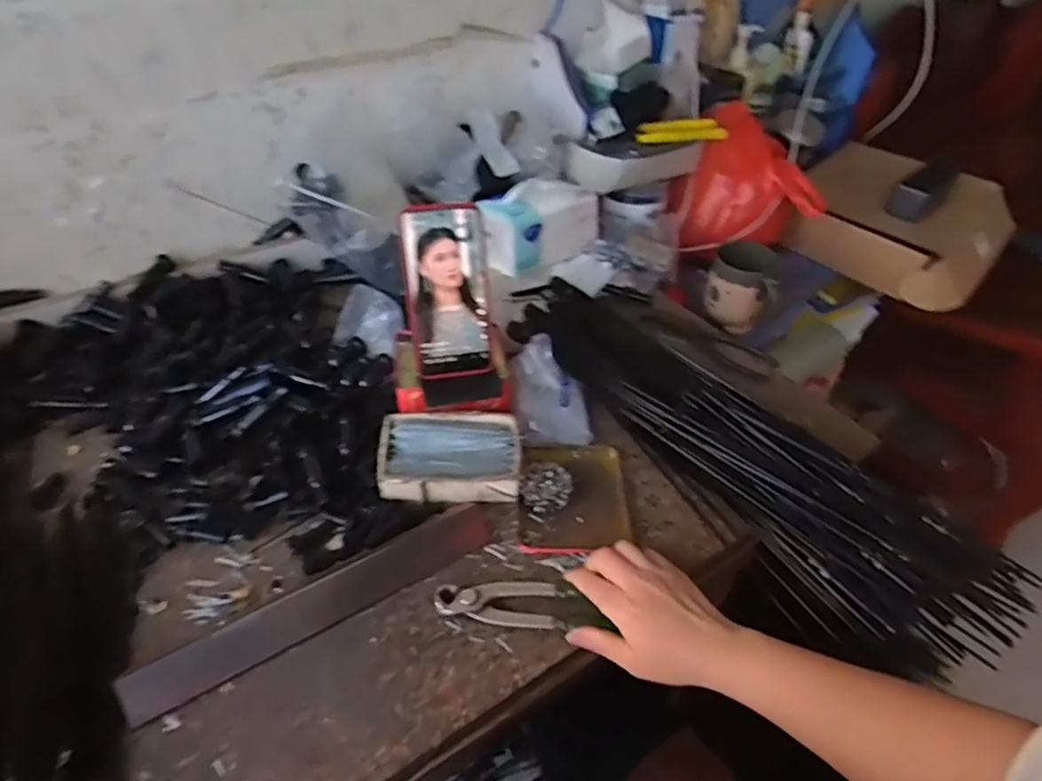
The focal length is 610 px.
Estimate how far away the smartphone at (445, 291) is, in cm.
59.5
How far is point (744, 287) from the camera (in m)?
0.823
